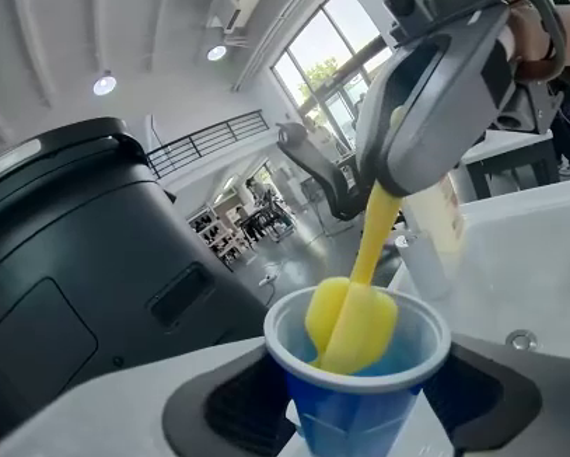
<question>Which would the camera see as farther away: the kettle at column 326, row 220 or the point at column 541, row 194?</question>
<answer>There isn't a kettle in this view.</answer>
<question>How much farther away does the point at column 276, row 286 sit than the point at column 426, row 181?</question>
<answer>It's 228.2 cm deeper.</answer>
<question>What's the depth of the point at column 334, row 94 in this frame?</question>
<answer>It's about 494.6 cm away.</answer>
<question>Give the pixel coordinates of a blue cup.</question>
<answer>column 352, row 400</answer>
